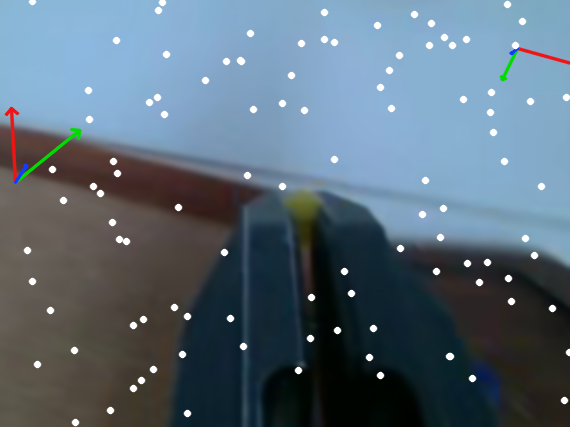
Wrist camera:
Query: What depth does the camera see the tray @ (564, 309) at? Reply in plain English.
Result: I'd estimate 17.5 cm.
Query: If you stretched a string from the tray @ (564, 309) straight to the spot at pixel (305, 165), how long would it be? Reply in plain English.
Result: Just about 10.1 cm.
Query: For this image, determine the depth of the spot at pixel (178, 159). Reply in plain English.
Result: 21.5 cm.
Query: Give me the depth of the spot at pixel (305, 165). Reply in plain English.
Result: That's 21.6 cm.
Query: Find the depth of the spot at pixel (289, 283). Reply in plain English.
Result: The camera is 6.7 cm from the spot at pixel (289, 283).
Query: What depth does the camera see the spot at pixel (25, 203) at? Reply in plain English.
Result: It's 19.4 cm away.
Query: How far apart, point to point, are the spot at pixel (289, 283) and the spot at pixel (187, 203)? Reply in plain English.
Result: It's about 13.5 cm.
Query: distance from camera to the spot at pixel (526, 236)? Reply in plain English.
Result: Maybe 19.9 cm.
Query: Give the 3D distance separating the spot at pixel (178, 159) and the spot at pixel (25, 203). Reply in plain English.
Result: ~6.2 cm
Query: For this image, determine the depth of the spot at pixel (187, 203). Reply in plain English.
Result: The camera is 19.7 cm from the spot at pixel (187, 203).
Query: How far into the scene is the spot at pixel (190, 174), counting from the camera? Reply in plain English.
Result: Estimated at 20.8 cm.
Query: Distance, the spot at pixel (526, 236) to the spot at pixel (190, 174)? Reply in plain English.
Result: Close to 12.4 cm.
